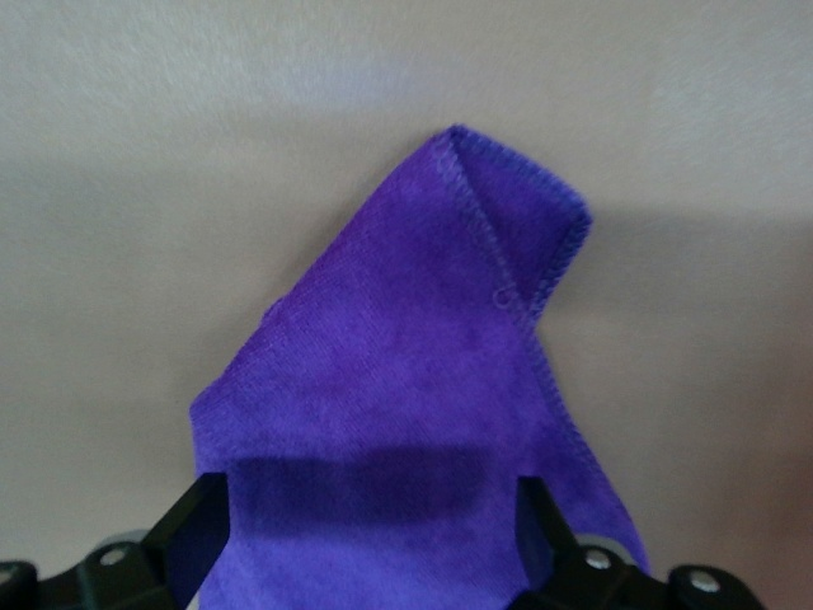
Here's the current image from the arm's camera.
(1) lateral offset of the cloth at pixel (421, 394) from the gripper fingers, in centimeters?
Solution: Looks like 1.4 centimeters right.
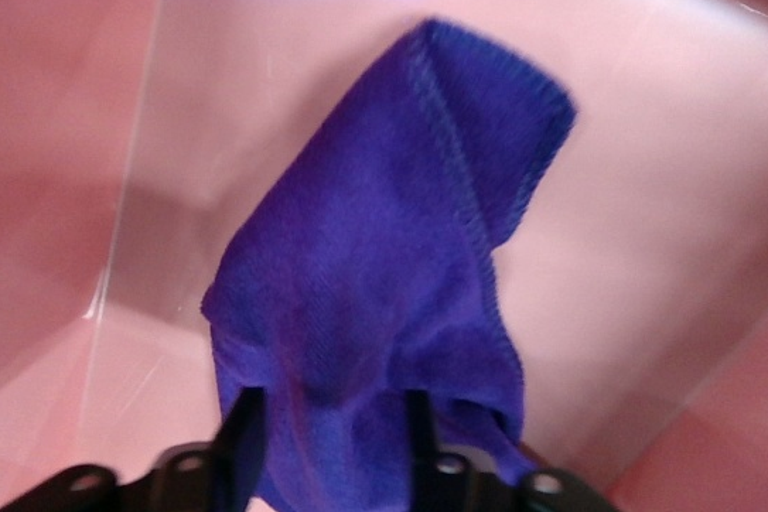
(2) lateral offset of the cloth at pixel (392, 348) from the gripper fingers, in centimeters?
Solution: Looks like 1.7 centimeters right.
